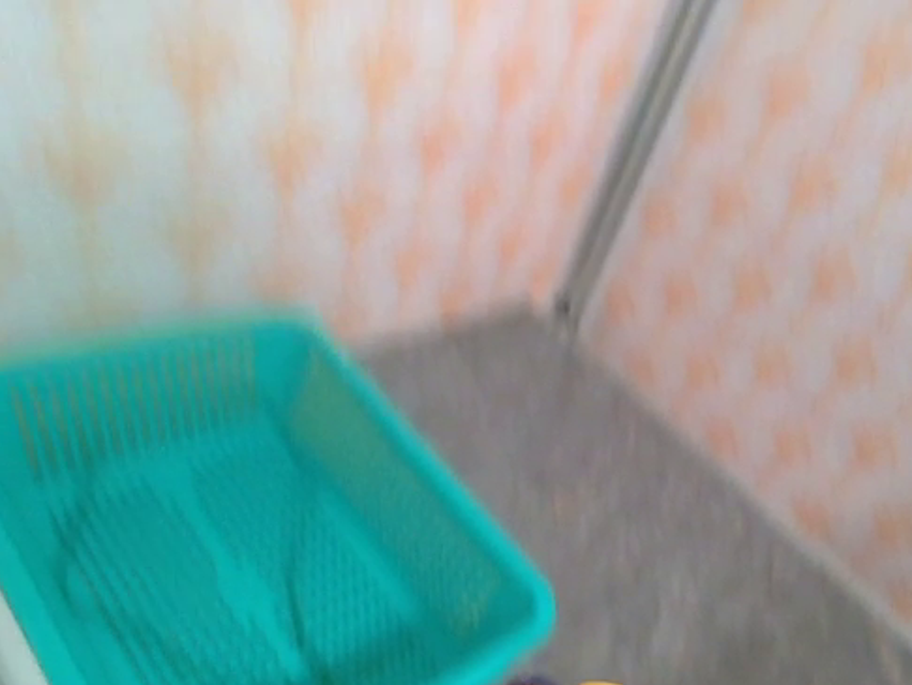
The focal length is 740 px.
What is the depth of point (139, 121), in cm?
46.7
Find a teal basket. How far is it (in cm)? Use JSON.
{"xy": [447, 541], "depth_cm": 53.4}
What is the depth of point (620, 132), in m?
0.827
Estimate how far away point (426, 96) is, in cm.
61.2
